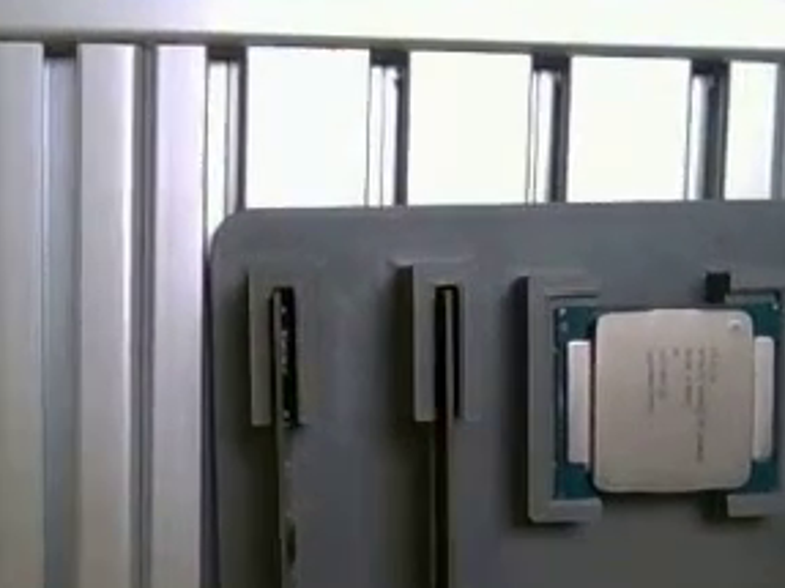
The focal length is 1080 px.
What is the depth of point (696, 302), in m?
0.261
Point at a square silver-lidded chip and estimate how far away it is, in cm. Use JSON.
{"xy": [674, 367], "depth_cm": 24.8}
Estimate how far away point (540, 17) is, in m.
0.263
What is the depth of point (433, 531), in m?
0.260
